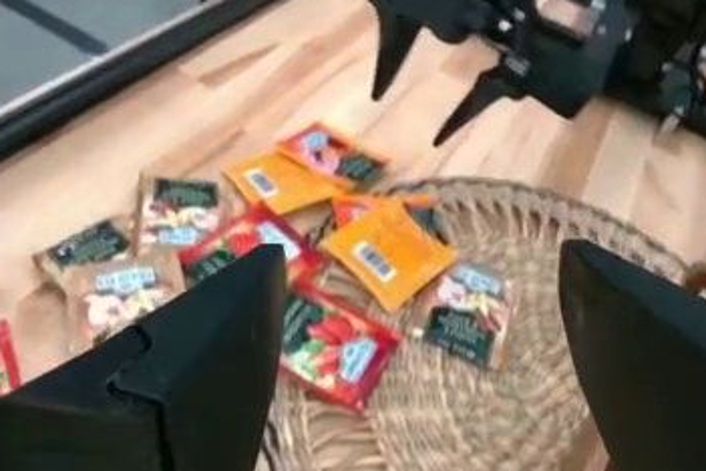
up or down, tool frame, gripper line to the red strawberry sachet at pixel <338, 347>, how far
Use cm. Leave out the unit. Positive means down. 17.7
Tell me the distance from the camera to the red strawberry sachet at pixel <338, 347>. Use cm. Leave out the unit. 38.2
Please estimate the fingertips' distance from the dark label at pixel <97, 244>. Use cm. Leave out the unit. 34.5
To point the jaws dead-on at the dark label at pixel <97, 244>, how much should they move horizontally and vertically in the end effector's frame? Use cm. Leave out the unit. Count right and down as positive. -17.9, 13.1
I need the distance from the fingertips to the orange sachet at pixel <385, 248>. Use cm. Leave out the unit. 33.4
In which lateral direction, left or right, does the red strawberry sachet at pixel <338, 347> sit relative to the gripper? left
